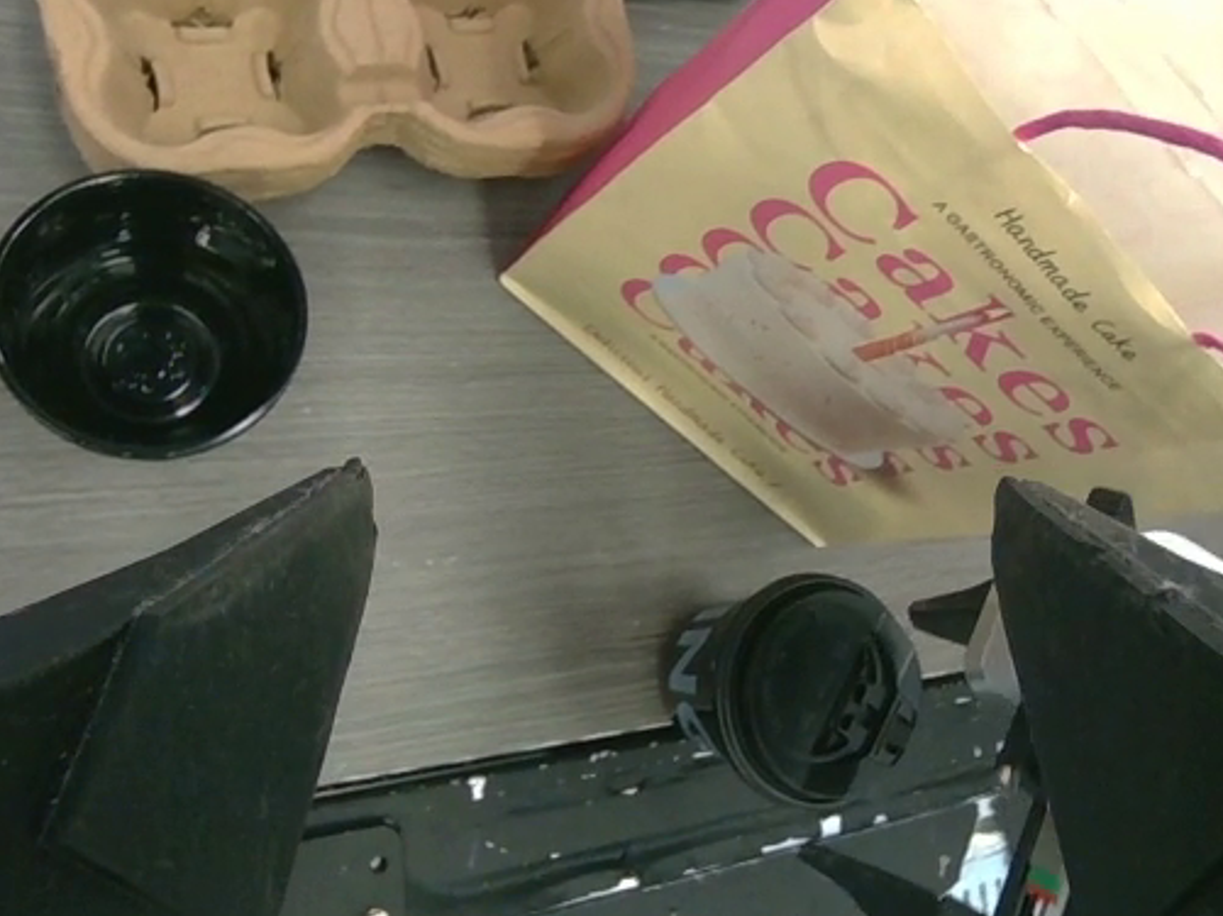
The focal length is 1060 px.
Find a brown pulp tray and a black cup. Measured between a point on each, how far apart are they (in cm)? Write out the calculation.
Brown pulp tray: pixel (269, 47), depth ≈ 41.7 cm
Black cup: pixel (140, 304), depth ≈ 39.3 cm
Difference in the image plane ≈ 11.0 cm
Depth difference = 41.7 - 39.3 = 2.4 cm
Total distance = sqrt(difference in the image plane^2 + depth difference^2) = sqrt(11.0^2 + 2.4^2) = 11.3 cm
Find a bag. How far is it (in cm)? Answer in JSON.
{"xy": [894, 267], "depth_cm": 32.3}
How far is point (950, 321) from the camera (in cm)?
33.0
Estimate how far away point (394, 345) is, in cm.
45.4
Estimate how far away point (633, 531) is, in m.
0.490
